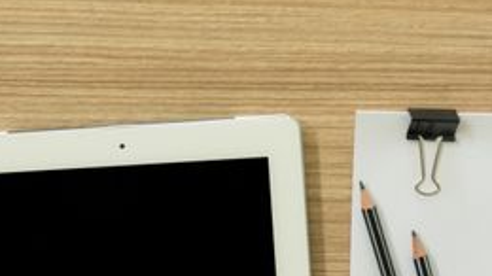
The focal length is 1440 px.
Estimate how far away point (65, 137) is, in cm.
74.2
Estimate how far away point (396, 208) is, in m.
0.743
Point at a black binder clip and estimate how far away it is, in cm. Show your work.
Location: (432, 133)
Endpoints: (426, 195), (434, 110)
Span in the image = √((434 − 426)² + (195 − 110)²) = 85 px
Real span ≈ 4.4 cm
Depth = focal length × real span ÷ span in the image = 1440 × 4.4 ÷ 85 = 74.5 cm
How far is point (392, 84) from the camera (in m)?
0.743
